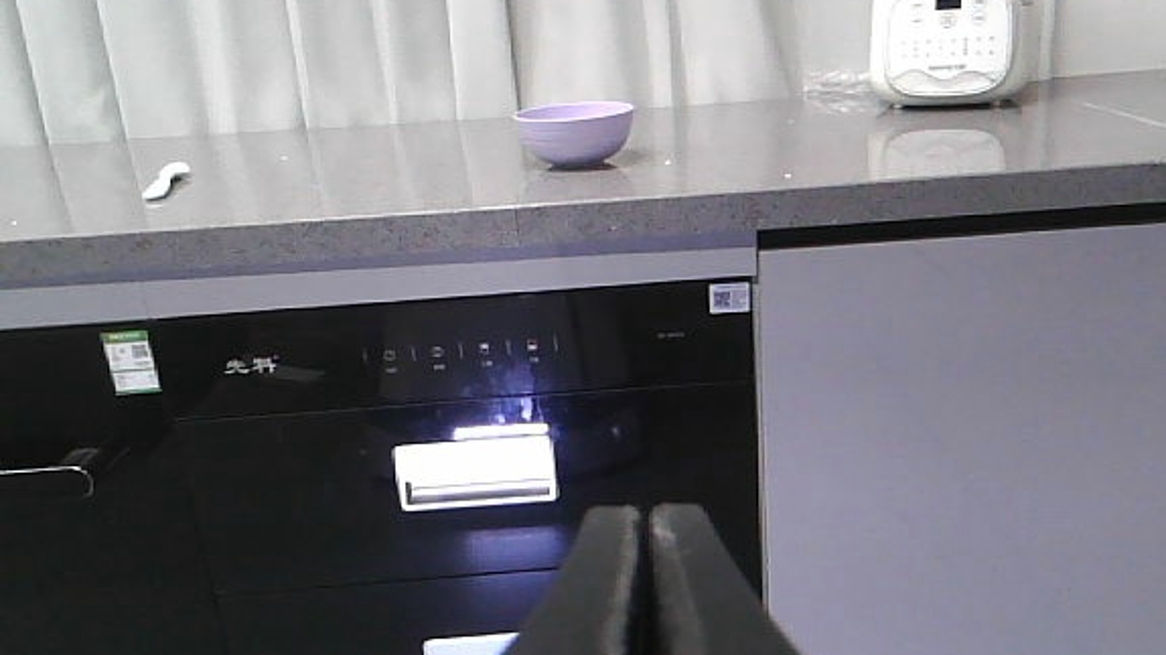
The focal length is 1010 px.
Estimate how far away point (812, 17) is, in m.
1.515
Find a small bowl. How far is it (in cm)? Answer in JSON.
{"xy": [583, 132], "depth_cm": 104.4}
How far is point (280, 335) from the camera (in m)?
0.988
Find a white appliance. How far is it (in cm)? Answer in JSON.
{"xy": [954, 31], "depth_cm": 124.1}
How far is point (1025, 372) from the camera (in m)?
1.014
